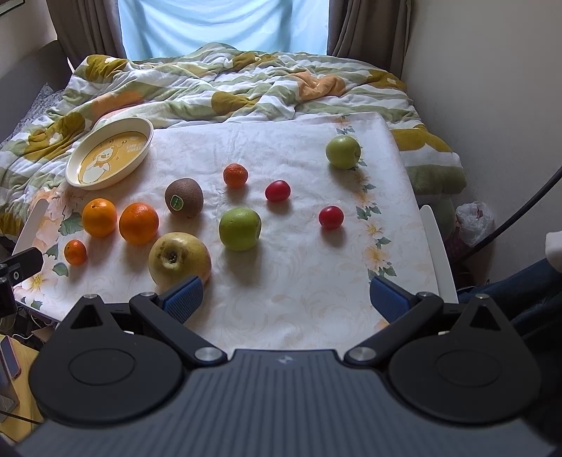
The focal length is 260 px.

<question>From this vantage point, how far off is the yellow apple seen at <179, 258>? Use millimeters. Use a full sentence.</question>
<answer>The z-distance from the camera to the yellow apple seen at <179, 258> is 250 mm.</answer>
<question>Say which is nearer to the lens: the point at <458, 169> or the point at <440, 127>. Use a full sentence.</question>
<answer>For the point at <458, 169> versus the point at <440, 127>, closer to the camera is the point at <458, 169>.</answer>
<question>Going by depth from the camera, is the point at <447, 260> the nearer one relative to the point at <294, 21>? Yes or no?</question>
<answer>yes</answer>
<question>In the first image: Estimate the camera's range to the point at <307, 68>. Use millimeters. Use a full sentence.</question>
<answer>By my estimate, the point at <307, 68> is 994 mm from the camera.</answer>
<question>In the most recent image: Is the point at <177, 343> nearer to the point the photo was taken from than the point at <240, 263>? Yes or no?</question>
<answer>yes</answer>
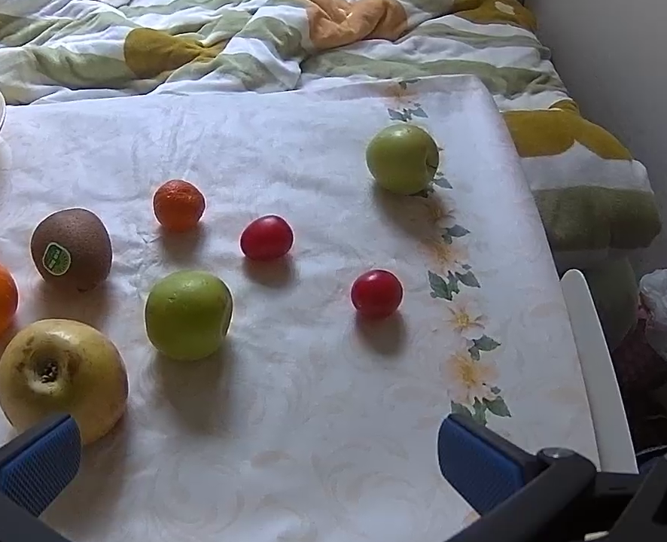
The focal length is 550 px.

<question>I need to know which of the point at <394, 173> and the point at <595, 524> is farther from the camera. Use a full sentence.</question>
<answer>Between the point at <394, 173> and the point at <595, 524>, the one lying at greater depth is the point at <394, 173>.</answer>
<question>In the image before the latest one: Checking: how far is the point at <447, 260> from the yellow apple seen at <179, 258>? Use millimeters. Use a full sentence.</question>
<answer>Between the point at <447, 260> and the yellow apple seen at <179, 258>, the distance is 306 mm.</answer>
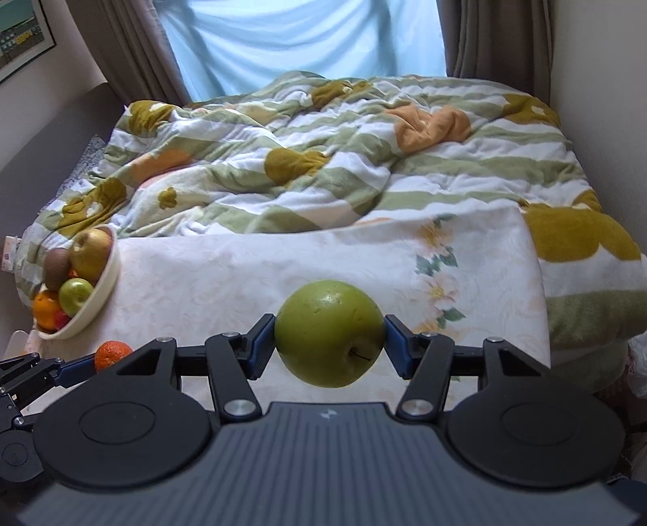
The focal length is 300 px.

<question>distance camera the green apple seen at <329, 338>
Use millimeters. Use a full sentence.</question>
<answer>The picture puts the green apple seen at <329, 338> at a depth of 112 mm.</answer>
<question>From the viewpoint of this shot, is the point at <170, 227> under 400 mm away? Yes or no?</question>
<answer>no</answer>
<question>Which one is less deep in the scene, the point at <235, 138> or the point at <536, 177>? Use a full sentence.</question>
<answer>Comparing the point at <235, 138> and the point at <536, 177>, the smaller distance from the camera belongs to the point at <536, 177>.</answer>
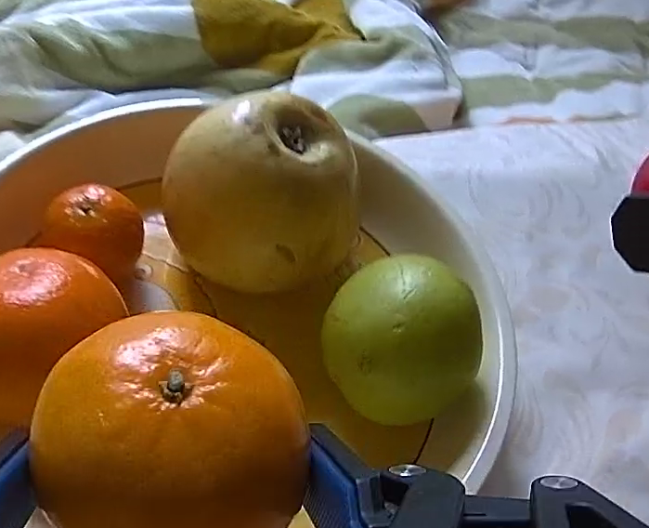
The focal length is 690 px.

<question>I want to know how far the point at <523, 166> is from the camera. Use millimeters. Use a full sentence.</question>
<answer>The distance from the camera to the point at <523, 166> is 339 mm.</answer>
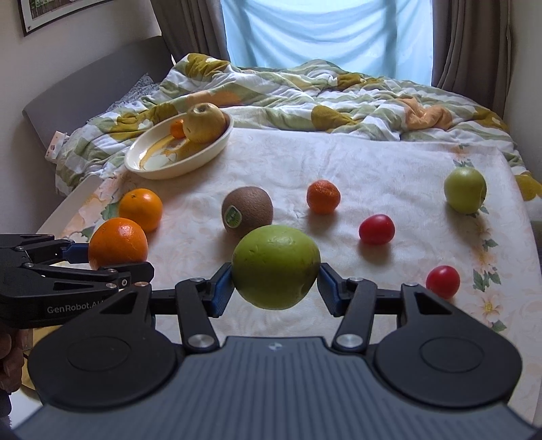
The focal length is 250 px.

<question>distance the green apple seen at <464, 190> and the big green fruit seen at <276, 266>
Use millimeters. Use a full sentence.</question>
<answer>A string stretched from the green apple seen at <464, 190> to the big green fruit seen at <276, 266> would measure 234 mm.</answer>
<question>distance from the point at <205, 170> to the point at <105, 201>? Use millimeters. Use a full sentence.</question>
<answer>Measured point to point, the point at <205, 170> and the point at <105, 201> are 181 mm apart.</answer>
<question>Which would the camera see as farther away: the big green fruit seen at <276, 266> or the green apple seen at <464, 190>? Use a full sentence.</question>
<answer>From the camera's viewpoint, the farther of the big green fruit seen at <276, 266> and the green apple seen at <464, 190> is the green apple.</answer>
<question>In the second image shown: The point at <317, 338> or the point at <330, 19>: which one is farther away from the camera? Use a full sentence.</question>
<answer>Of the point at <317, 338> and the point at <330, 19>, the one farther from the camera is the point at <330, 19>.</answer>
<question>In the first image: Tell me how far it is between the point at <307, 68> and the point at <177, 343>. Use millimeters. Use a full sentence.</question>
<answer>The direct distance between the point at <307, 68> and the point at <177, 343> works out to 1153 mm.</answer>
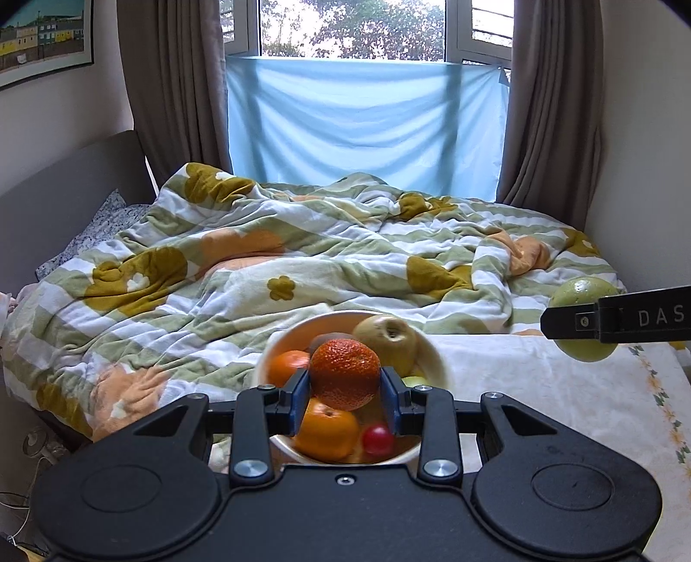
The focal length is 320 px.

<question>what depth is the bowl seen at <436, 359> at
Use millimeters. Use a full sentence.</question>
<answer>The distance from the camera to the bowl seen at <436, 359> comes out to 325 mm.</answer>
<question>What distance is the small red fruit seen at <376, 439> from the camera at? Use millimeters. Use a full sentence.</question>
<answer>The small red fruit seen at <376, 439> sits 258 mm from the camera.</answer>
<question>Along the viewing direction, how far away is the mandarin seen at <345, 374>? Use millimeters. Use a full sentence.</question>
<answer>By my estimate, the mandarin seen at <345, 374> is 138 mm from the camera.</answer>
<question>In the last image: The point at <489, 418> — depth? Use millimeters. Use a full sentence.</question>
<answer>Relative to the camera, the point at <489, 418> sits at a depth of 83 mm.</answer>
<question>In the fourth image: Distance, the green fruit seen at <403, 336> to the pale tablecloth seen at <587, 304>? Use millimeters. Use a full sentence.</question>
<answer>The green fruit seen at <403, 336> and the pale tablecloth seen at <587, 304> are 130 mm apart.</answer>
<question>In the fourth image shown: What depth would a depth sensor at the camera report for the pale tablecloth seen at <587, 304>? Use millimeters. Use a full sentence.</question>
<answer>The z-distance from the camera to the pale tablecloth seen at <587, 304> is 286 mm.</answer>
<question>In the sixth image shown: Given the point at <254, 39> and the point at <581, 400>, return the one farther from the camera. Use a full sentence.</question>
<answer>Comparing the point at <581, 400> and the point at <254, 39>, the more distant object is the point at <254, 39>.</answer>
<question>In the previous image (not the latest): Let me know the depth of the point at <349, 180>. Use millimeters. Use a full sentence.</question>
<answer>From where the picture was taken, the point at <349, 180> is about 298 mm away.</answer>
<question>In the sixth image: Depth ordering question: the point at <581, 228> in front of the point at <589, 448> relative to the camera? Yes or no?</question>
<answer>no</answer>
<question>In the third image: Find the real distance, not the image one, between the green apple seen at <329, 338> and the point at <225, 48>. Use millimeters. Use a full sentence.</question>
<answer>From the green apple seen at <329, 338> to the point at <225, 48> it is 1592 mm.</answer>
